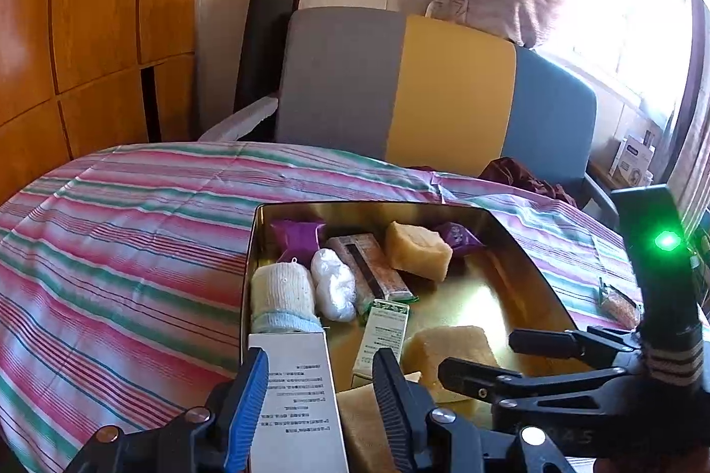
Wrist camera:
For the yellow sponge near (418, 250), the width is 67 mm.
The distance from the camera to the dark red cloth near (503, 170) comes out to 650 mm.
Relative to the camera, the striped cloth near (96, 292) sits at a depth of 278 mm.
